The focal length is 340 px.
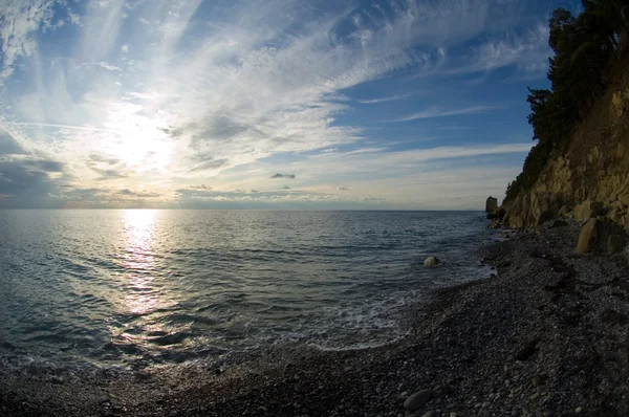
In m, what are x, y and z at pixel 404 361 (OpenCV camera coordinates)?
(2.58, 4.41, 9.85)

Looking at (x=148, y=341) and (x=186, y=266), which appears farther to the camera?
(x=186, y=266)

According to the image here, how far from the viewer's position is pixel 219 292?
832 inches

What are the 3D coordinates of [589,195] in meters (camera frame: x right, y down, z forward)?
(29.91, -1.42, 37.25)

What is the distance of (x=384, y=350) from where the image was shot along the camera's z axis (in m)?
11.5

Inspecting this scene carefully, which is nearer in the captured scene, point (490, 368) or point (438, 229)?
point (490, 368)

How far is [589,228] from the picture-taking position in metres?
21.4

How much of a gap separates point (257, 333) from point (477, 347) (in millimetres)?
8391

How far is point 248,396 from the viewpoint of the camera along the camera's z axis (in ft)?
28.3

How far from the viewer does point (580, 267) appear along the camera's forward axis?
17.8 m

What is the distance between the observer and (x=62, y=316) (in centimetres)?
1712

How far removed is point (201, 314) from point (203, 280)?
27.4 ft

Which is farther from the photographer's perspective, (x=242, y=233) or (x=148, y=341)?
(x=242, y=233)

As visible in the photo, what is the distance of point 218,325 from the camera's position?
50.9 feet

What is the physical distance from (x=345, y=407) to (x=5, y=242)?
206 ft

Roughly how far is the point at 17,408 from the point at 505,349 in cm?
1343

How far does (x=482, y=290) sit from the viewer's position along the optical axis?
16.8m

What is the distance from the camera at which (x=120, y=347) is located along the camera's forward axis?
13.5 metres

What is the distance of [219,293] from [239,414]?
13638 millimetres

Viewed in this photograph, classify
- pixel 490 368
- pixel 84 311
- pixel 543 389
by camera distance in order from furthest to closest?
pixel 84 311, pixel 490 368, pixel 543 389

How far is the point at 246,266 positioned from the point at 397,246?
63.6 feet

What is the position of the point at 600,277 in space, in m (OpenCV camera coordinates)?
(12.88, 3.10, 15.45)

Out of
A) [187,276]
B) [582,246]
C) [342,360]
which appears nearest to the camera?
[342,360]
